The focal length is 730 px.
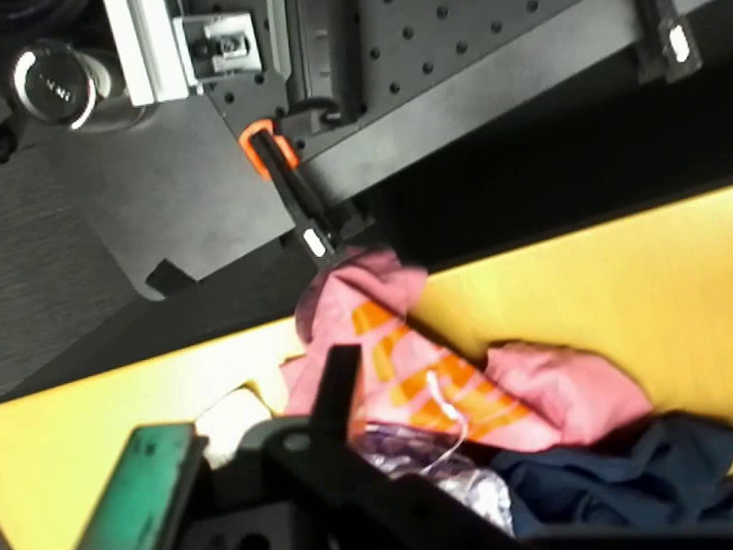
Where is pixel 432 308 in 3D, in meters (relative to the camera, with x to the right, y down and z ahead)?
(0.051, 0.025, 0.551)

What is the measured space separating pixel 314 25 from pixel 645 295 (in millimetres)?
290

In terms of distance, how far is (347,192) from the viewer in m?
0.51

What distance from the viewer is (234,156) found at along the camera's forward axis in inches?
20.94

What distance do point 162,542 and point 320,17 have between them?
0.39 metres

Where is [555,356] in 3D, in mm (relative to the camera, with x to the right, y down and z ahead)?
(139, 60, 522)

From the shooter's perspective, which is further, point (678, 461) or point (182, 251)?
point (182, 251)

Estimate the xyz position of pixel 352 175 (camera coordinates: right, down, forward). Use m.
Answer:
(-0.009, -0.067, 0.499)

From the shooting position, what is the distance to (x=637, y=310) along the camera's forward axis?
0.51 m

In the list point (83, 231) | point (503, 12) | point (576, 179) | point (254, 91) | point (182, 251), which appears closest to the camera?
point (503, 12)

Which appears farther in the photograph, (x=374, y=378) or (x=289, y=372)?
(x=289, y=372)

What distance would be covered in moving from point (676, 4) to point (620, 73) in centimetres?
69.7

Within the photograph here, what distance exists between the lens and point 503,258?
52.4 centimetres

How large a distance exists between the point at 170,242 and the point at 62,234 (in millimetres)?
1047

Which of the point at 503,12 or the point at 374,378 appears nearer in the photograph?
the point at 503,12

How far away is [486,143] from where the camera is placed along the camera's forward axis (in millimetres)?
1151

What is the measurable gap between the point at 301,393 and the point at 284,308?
3.02 inches

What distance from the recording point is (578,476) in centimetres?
50.8

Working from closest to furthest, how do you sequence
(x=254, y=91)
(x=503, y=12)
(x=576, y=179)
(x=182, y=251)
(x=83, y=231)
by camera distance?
(x=503, y=12) < (x=254, y=91) < (x=182, y=251) < (x=576, y=179) < (x=83, y=231)

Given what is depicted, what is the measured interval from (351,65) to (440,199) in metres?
0.75

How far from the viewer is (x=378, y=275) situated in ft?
1.80

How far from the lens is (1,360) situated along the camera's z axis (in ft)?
5.35

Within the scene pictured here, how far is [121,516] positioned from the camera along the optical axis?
0.10m
